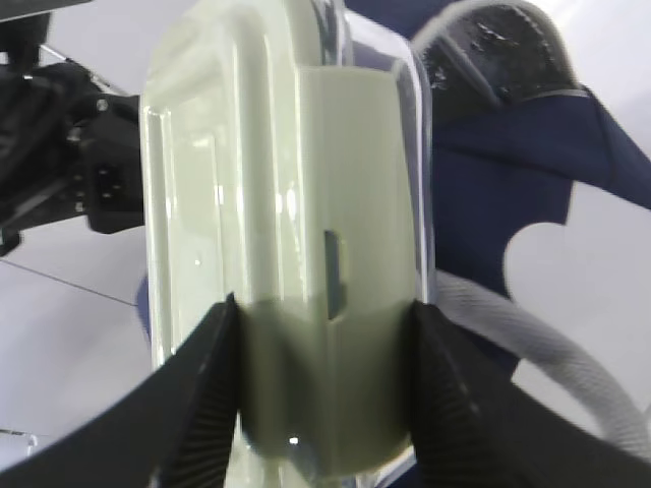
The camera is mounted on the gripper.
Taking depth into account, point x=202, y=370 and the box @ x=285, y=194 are 4 centimetres apart.
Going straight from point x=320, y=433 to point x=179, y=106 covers 10 centimetres.
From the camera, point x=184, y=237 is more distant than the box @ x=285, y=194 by 5 centimetres.
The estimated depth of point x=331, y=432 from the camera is 10 centimetres.
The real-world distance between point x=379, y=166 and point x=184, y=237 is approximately 7 centimetres.
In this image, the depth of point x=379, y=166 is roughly 10 centimetres.
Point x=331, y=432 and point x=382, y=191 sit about 5 centimetres from each other.
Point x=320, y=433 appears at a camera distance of 10 centimetres.
